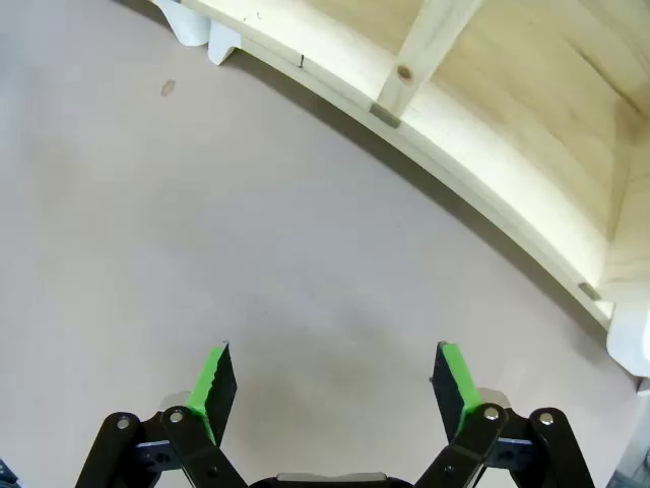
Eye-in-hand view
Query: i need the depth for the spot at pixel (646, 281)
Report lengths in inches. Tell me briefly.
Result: The camera is 6.6in from the spot at pixel (646, 281).
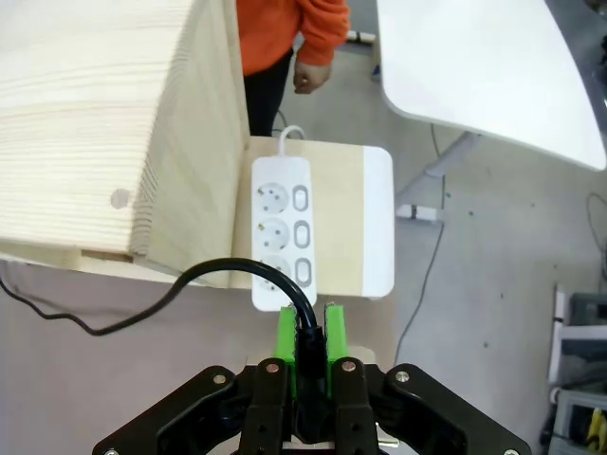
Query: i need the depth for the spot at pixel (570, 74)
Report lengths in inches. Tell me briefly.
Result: The camera is 24.9in from the spot at pixel (570, 74).
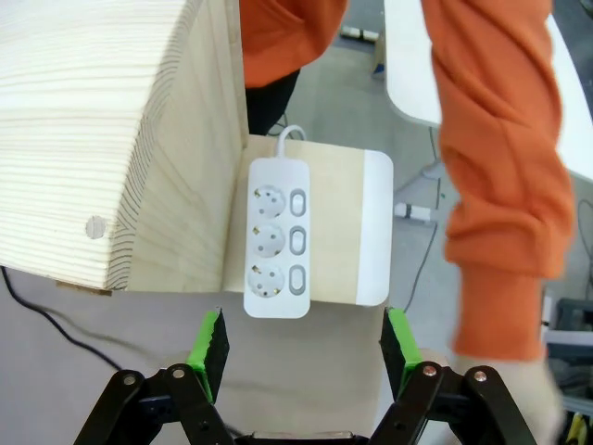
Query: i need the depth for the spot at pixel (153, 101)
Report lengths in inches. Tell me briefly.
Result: The camera is 4.3in from the spot at pixel (153, 101).
